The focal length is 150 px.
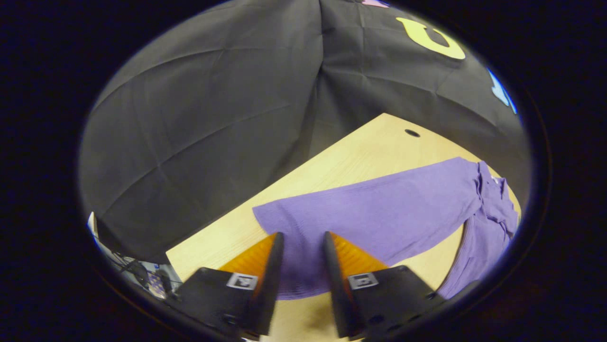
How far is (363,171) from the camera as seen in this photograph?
24.3 centimetres

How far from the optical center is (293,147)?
2.903 ft

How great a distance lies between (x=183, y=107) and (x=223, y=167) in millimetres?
365

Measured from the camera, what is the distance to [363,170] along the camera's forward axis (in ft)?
0.801

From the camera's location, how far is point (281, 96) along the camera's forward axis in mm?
653

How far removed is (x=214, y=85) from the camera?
0.421 meters

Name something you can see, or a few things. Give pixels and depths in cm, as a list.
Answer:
- sleeve (379,209): 17.5 cm
- table (360,152): 29.1 cm

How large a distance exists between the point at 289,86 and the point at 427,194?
0.760 metres

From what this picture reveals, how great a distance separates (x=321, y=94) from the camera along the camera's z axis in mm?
793

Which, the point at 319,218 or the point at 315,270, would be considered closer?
the point at 315,270

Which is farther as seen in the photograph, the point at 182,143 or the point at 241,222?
the point at 182,143

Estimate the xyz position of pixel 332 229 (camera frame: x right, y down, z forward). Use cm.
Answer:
(3.3, 7.0, 15.7)

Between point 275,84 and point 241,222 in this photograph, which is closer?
point 241,222

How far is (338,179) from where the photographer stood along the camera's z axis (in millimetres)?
228

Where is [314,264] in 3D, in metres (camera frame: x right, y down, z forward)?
(0.010, 0.098, 0.121)

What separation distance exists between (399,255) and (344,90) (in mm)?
858

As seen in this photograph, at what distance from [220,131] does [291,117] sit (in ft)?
1.273

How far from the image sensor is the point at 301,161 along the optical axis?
99.2cm
